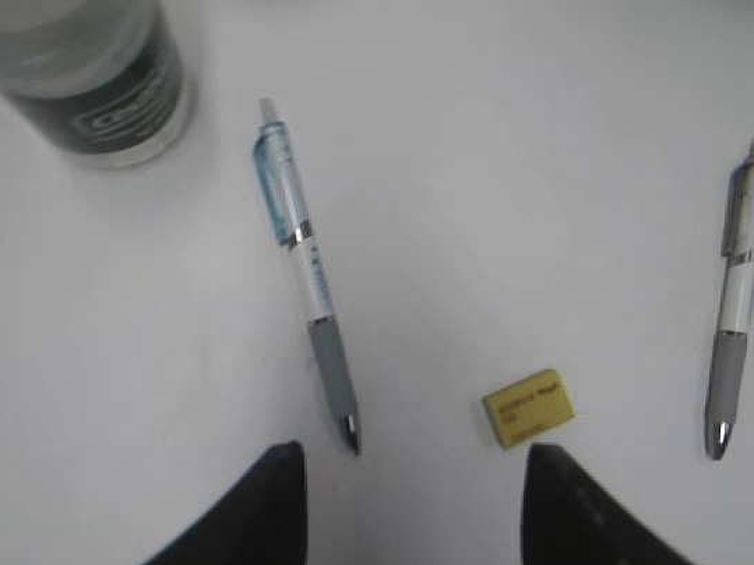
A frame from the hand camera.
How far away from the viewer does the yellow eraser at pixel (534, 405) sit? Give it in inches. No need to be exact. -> 11 inches
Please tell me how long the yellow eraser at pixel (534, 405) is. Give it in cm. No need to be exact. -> 3 centimetres
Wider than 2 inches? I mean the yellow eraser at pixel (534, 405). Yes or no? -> no
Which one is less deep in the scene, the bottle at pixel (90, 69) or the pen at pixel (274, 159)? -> the bottle
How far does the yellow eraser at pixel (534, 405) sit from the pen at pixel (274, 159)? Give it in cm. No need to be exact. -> 14 centimetres
